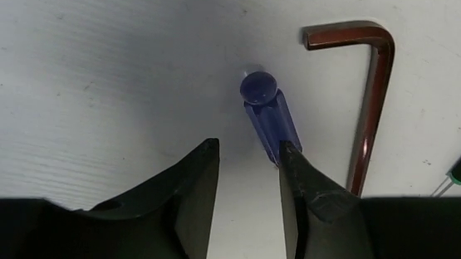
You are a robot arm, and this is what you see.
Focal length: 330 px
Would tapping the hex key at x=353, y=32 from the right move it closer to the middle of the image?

yes

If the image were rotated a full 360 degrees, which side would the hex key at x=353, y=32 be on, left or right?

right

